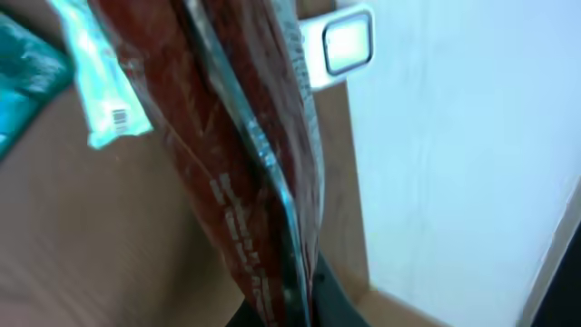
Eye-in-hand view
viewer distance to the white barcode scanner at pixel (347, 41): 15.1 inches
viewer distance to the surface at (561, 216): 16.1 inches
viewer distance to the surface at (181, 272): 15.1 inches
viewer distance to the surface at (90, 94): 9.7 inches
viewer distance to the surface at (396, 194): 23.3 inches
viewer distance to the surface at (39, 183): 9.9 inches
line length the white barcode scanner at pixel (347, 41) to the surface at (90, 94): 11.7 inches
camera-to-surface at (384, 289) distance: 31.8 inches
